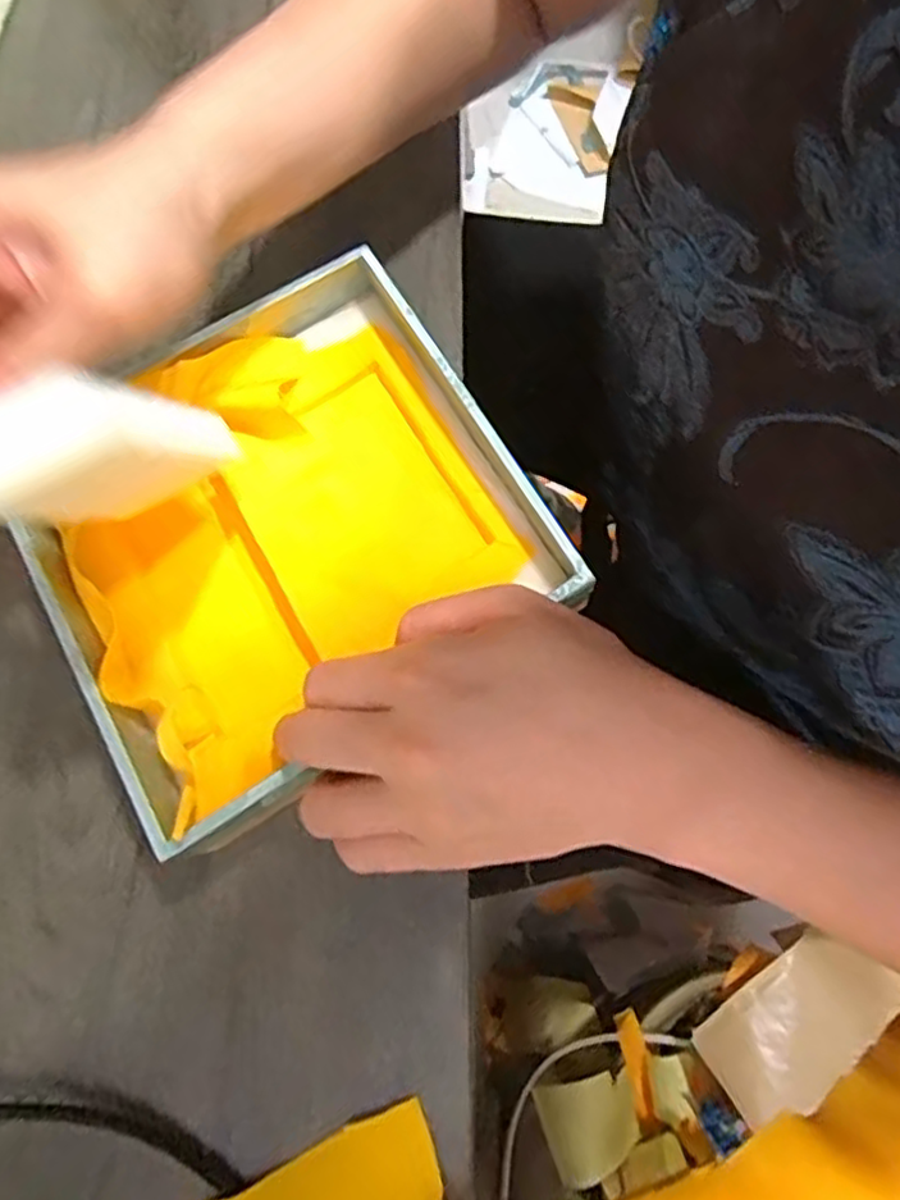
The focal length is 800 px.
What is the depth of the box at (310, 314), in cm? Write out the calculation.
Edge pixels: (74, 681), (478, 409)
True span ≈ 20.5 cm
Apparent span = √((478 − 74)² + (681 − 409)²) = 487 px
Depth = focal length × true span ÷ apparent span = 800 × 20.5 ÷ 487 = 33.7 cm
